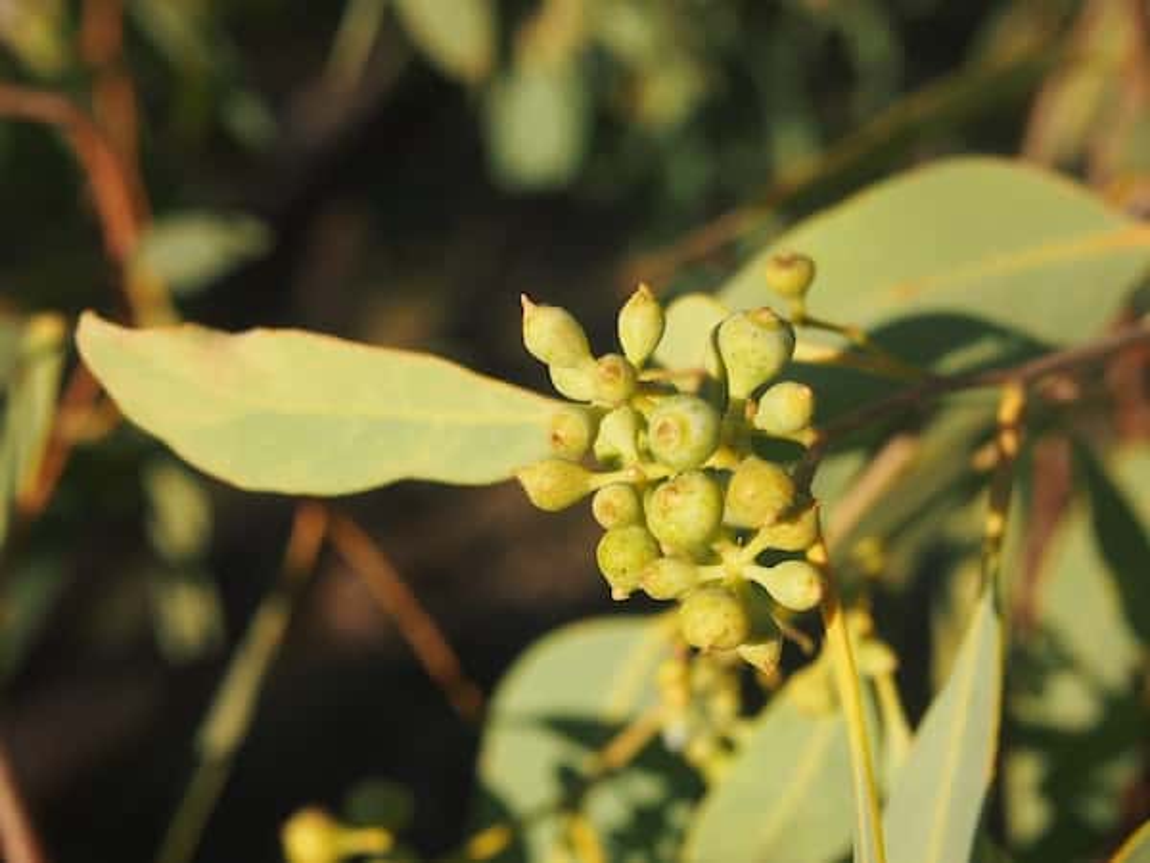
closer one? the pale green leaf underside located at (315, 409) / the umbel of buds located at (687, 466)
Answer in a sentence. -> Of the pale green leaf underside located at (315, 409) and the umbel of buds located at (687, 466), nearest the camera position is the umbel of buds.
Please compute the straight-line distance between the small round fruit located at (754, 349) and the umbel of buds located at (687, 466). Report lengths in inches. Answer in a sentence. -> The distance separating the small round fruit located at (754, 349) and the umbel of buds located at (687, 466) is roughly 0.5 in.
How far is the small round fruit located at (754, 349) from me, looking through this camera, in inches? Answer in a sentence. -> By my estimate, the small round fruit located at (754, 349) is 6.7 in from the camera.
What's the range from the camera to the surface at (1072, 269), in inches? Answer in a sentence. -> From the lens, the surface at (1072, 269) is about 9.4 in away.
